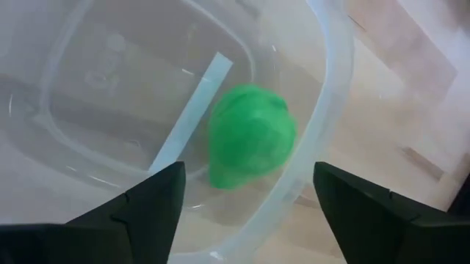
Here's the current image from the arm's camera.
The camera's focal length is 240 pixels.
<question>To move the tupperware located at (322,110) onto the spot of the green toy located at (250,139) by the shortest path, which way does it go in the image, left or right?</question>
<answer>left</answer>
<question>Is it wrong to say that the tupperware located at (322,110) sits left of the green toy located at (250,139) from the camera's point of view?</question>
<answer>yes</answer>
